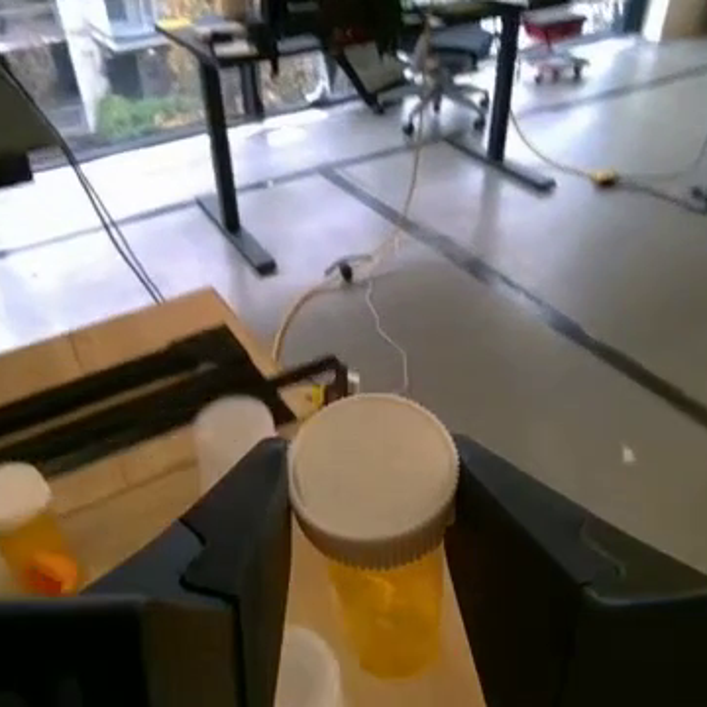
Tell me the width of the white cap at pixel <372, 452> in the real world.
0.9 inches
